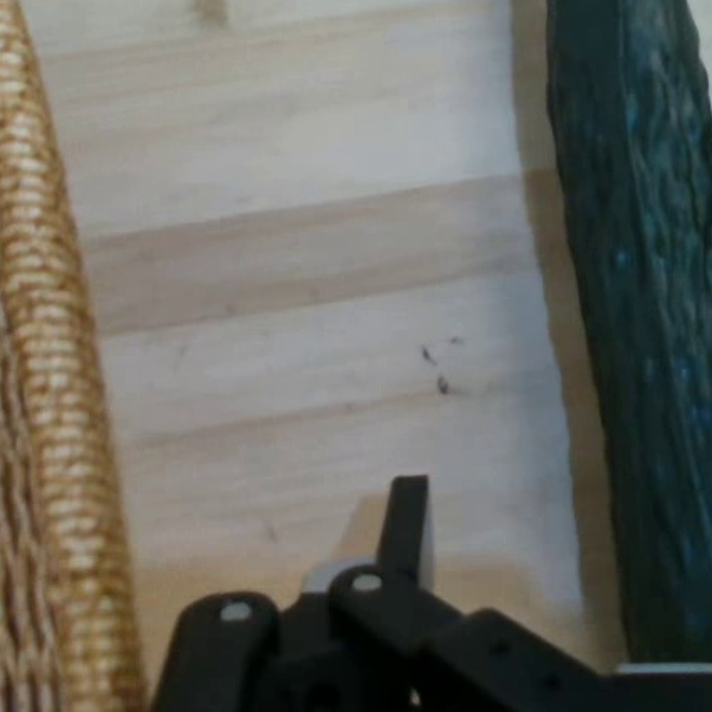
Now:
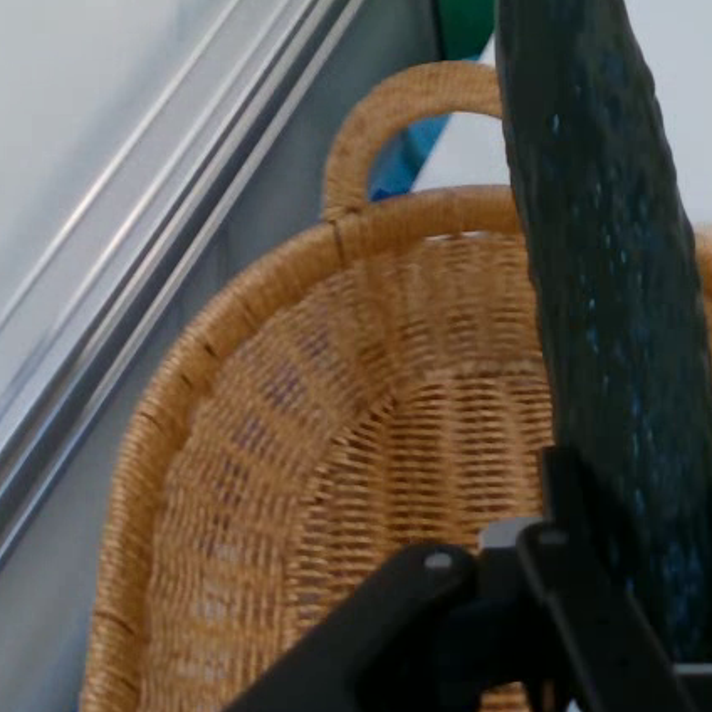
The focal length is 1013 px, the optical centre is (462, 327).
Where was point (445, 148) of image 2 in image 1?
out of view
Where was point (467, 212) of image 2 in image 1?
out of view
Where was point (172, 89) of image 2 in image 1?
out of view
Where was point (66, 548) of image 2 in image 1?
out of view
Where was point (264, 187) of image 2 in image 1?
out of view
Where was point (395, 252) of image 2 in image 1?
out of view
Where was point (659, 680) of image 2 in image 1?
on the gripper
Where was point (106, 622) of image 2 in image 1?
out of view
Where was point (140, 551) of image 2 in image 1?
out of view
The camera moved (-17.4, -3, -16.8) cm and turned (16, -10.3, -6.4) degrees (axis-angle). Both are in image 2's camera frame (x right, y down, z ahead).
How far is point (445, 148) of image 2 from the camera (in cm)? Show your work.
Same point in image 1: out of view, so can't triangulate
Depth by eye: about 52.8 cm
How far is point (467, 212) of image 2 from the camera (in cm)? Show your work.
Same point in image 1: out of view, so can't triangulate
Depth by eye: about 42.0 cm
